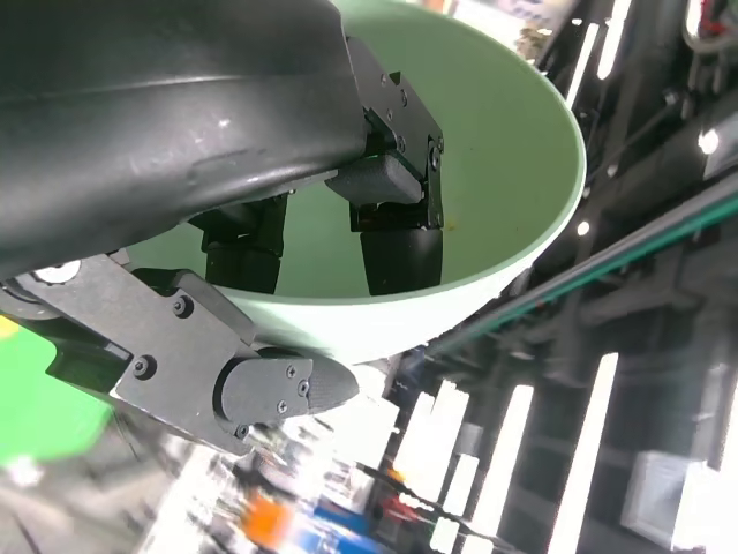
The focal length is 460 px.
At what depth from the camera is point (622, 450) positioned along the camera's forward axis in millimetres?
3628

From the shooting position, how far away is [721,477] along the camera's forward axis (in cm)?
271.7

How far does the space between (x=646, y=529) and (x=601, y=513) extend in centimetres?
55.3

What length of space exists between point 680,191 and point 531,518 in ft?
10.997

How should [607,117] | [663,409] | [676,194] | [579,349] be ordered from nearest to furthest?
[663,409] < [676,194] < [579,349] < [607,117]

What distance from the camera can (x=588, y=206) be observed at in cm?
522.3

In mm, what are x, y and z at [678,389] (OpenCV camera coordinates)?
(2274, 841, 3358)

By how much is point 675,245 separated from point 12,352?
4.565 metres

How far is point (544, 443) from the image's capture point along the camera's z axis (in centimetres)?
460.1

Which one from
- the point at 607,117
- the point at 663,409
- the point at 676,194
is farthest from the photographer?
the point at 607,117

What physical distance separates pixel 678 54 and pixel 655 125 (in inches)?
29.33

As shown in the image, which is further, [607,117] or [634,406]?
[607,117]

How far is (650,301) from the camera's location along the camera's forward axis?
394.1 centimetres

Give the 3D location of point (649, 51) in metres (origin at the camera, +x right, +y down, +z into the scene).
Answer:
(3.030, -2.519, 4.942)

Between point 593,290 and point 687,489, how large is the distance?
2.304 metres

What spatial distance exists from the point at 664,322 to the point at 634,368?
47.1cm

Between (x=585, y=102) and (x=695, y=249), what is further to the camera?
(x=585, y=102)

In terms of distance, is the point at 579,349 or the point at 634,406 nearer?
the point at 634,406

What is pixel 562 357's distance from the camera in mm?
4862

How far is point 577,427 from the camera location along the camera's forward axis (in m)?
4.256

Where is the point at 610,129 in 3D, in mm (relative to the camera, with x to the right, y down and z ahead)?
(2742, -1741, 5245)

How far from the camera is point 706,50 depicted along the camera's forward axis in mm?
4055

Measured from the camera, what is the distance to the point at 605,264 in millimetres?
4485
